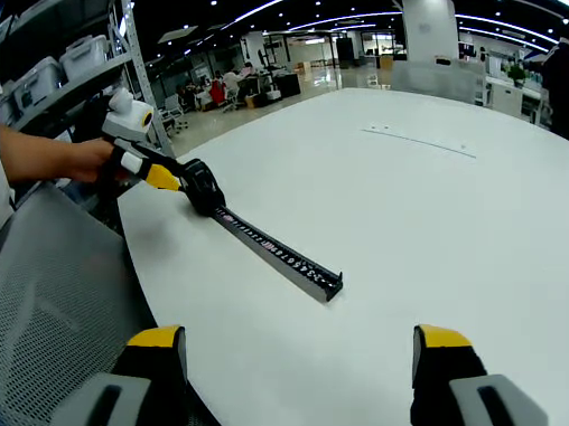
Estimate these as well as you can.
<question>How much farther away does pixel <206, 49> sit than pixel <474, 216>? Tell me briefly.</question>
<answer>Roughly 187 inches.</answer>
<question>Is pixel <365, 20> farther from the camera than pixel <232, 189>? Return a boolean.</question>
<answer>true</answer>
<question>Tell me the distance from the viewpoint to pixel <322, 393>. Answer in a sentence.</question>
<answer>It's about 6 inches away.</answer>
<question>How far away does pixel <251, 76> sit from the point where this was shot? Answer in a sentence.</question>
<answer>The depth is 168 inches.</answer>
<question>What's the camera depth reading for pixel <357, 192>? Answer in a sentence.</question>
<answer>That's 13 inches.</answer>
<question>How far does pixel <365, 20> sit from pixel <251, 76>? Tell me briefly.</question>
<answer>Estimated: 142 inches.</answer>
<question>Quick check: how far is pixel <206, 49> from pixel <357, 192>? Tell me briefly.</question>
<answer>266 inches</answer>
